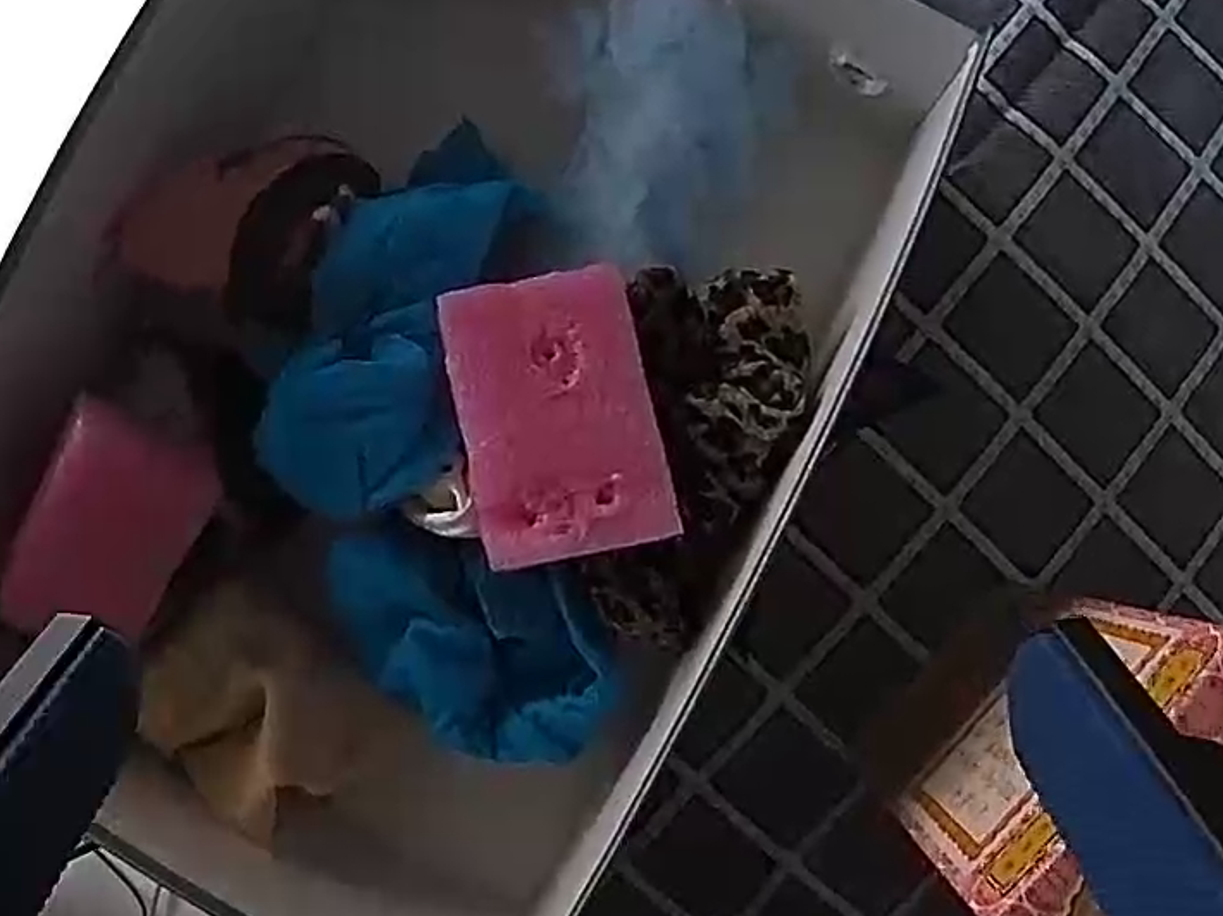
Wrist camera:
The orange patterned box at [948, 763], when compared with the pink foam sponge block at [564, 451] in the photo, sits on the right.
The vertical direction in the picture that takes the pink foam sponge block at [564, 451] to the orange patterned box at [948, 763] is down.
